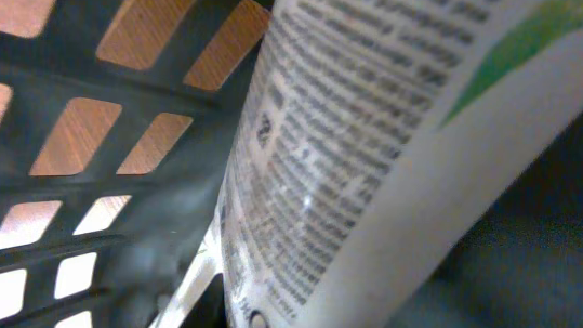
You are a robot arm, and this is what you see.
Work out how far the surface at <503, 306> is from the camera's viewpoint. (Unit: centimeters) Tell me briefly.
About 8.8 centimetres from the camera.
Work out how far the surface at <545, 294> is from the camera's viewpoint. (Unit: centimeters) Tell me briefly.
About 8.4 centimetres from the camera.
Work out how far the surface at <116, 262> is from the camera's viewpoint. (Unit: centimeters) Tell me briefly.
About 13.1 centimetres from the camera.
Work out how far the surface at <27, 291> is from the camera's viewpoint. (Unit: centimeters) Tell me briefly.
About 11.2 centimetres from the camera.
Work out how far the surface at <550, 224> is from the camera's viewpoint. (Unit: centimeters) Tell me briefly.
About 8.3 centimetres from the camera.
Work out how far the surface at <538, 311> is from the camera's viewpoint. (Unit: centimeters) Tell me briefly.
About 8.5 centimetres from the camera.
